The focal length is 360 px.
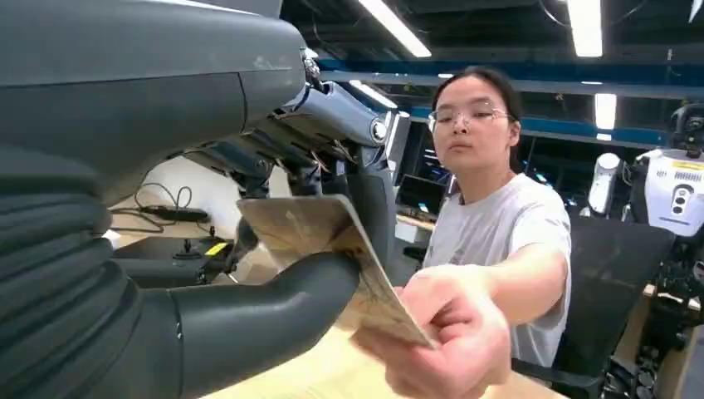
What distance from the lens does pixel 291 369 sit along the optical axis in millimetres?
373

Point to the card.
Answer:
(331,249)
